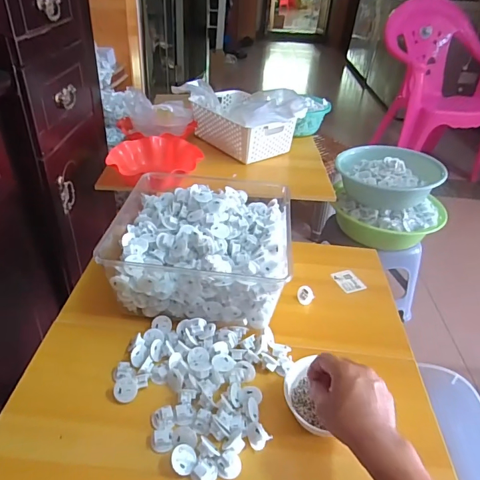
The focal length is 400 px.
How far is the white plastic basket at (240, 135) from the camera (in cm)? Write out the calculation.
Edges: (191, 102), (288, 152)
Physical size ~ 33.0 cm
Size in pixels = sqrt((288 - 191)**2 + (152 - 102)**2) = 109 px
Distance from the camera = focal length * physical size / size in pixels = 400 * 33.0 / 109 = 121.1 cm
